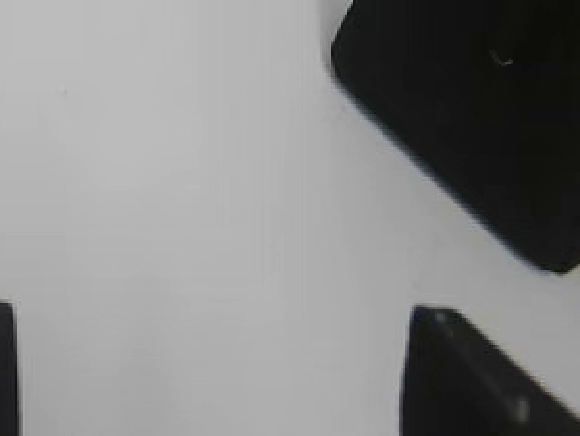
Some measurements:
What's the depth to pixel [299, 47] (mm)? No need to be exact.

Roughly 493 mm from the viewpoint.

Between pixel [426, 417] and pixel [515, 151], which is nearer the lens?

The closer one is pixel [426, 417].

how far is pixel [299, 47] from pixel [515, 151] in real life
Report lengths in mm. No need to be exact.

About 142 mm.

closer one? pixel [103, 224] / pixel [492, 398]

Going with pixel [492, 398].

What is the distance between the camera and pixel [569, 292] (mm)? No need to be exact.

Its depth is about 420 mm.

